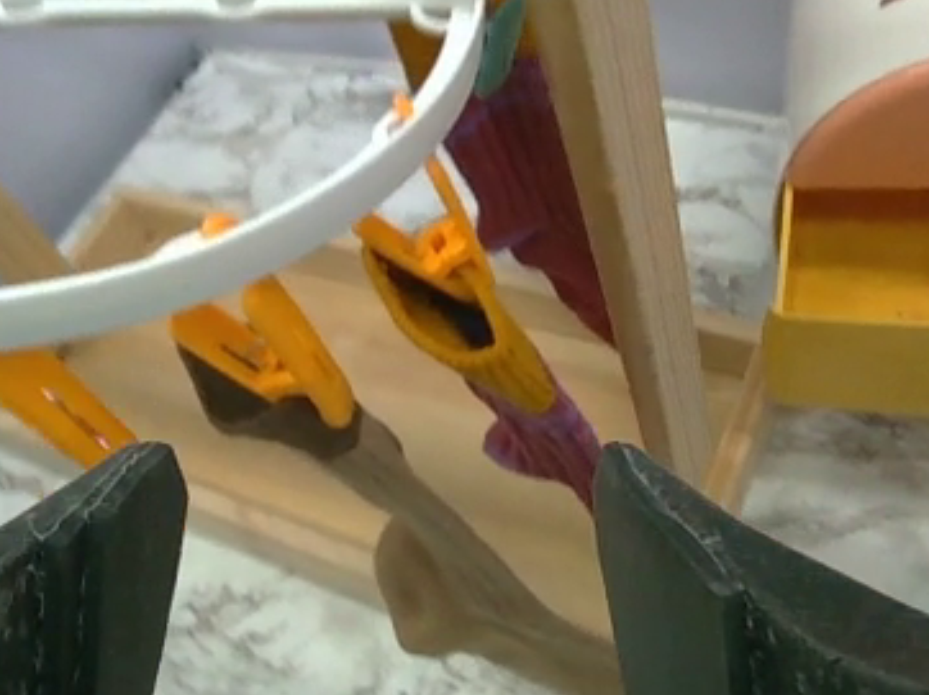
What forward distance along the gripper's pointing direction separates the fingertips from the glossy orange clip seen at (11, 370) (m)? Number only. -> 0.061
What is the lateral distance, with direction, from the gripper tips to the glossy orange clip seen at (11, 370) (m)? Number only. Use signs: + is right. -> -0.088
